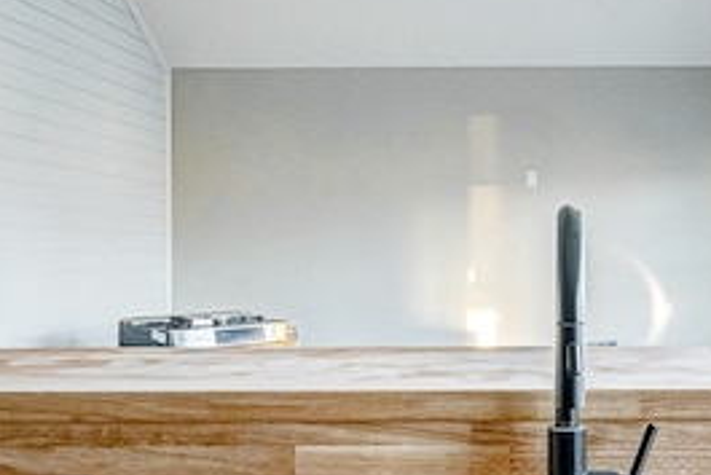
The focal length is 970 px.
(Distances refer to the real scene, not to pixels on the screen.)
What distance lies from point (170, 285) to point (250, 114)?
134 cm

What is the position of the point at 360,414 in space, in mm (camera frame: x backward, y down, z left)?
(-1025, 185, -9)

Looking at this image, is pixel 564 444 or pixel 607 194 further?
pixel 607 194

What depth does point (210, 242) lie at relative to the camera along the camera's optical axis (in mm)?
7190

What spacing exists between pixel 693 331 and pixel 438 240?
192 cm

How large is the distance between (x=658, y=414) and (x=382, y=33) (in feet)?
19.4

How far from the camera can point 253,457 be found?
106cm

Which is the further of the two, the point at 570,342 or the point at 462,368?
the point at 462,368

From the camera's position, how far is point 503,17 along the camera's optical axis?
638 centimetres

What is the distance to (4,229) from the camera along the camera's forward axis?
199 inches

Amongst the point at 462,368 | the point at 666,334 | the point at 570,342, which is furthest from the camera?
the point at 666,334

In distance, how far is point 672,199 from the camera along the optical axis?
6.63 m

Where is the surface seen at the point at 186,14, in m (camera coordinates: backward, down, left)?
(-6.71, -1.46, 1.07)

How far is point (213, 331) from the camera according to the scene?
5378 millimetres

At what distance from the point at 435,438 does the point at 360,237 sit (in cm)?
597

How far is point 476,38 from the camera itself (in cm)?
663

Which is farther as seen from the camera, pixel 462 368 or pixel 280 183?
pixel 280 183

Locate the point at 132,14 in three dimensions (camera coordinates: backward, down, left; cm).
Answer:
(-670, -144, 140)

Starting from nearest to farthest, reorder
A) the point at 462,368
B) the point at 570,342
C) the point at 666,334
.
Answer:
the point at 570,342, the point at 462,368, the point at 666,334

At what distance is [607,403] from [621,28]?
19.0 ft

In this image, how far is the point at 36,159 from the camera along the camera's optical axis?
5388 mm

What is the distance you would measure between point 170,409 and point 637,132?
611 centimetres

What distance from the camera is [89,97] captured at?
6.04 m
